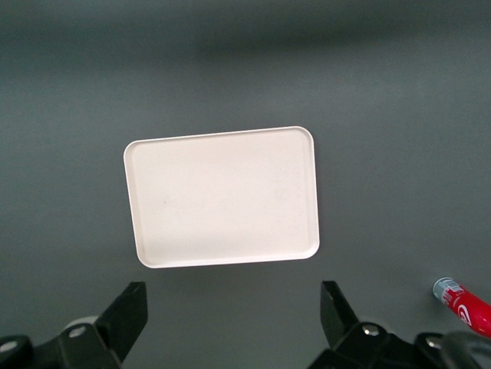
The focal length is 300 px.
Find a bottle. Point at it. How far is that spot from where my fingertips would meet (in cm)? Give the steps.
Where the fingertips would meet: at (230, 286), depth ≈ 15.5 cm
Bottle: at (465, 301), depth ≈ 53.1 cm
Ahead = object depth - fingertip depth = 53.1 - 15.5 = 37.6 cm
Right of the fingertips ≈ 40.1 cm
Down from the fingertips ≈ 15.8 cm
Distance = √(ahead² + right² + down²) = √(37.6² + 40.1² + 15.8²) = 57.2 cm
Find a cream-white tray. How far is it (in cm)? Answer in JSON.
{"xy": [223, 196], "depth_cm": 60.3}
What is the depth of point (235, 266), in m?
0.622
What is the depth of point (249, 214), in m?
0.605
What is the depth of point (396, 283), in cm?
61.4
